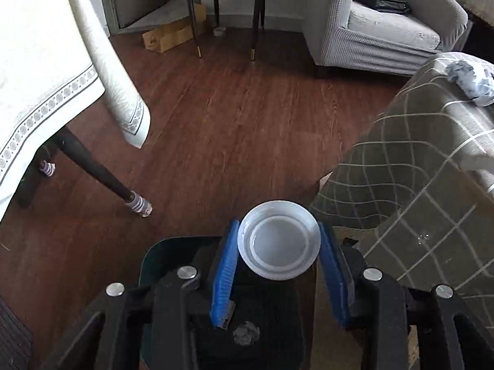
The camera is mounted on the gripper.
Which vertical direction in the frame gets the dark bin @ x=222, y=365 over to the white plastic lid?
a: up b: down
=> a
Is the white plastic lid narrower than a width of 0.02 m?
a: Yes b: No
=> b
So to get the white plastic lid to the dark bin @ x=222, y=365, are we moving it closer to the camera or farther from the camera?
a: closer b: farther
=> b
